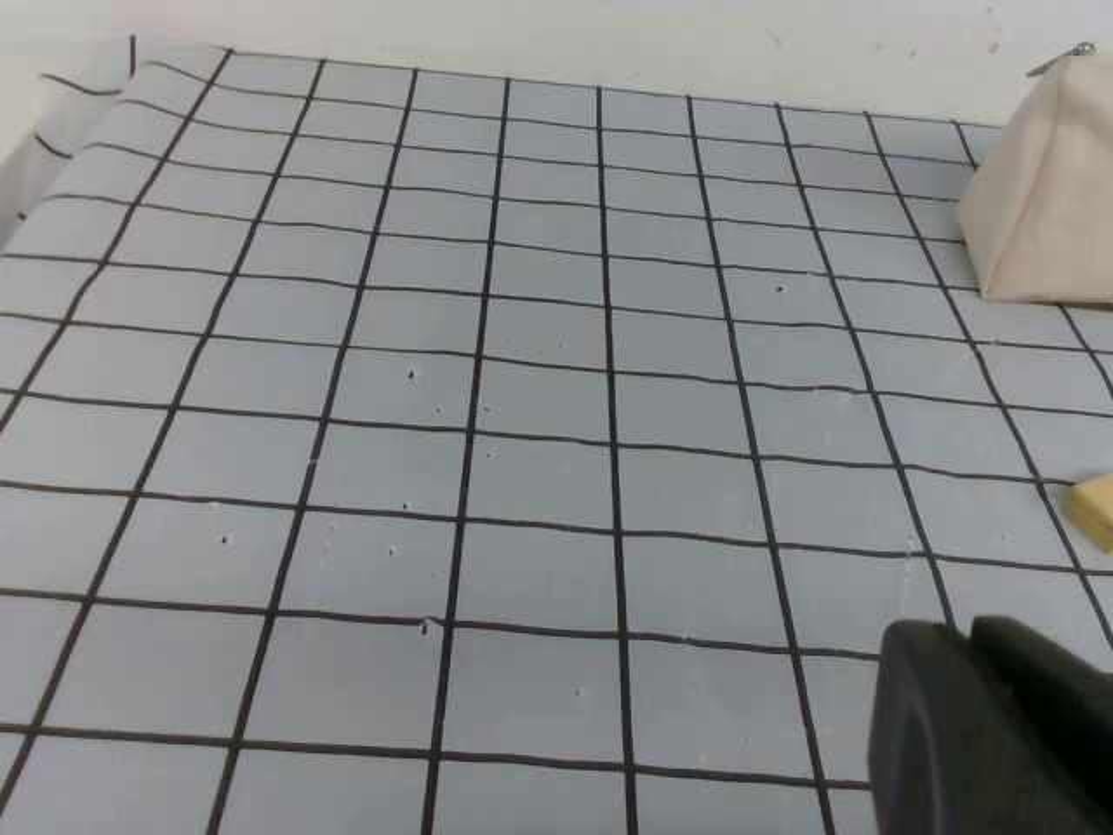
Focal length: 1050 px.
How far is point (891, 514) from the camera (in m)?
0.35
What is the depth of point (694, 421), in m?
0.37
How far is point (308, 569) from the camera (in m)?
0.31
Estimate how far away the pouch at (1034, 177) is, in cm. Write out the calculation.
Physical size ≈ 8.7 cm
Opposite edges: (1034, 86), (1034, 301)
Apparent size = 301 - 86 = 215 px
Distance = focal length * physical size / apparent size = 1050 * 8.7 / 215 = 42.5 cm
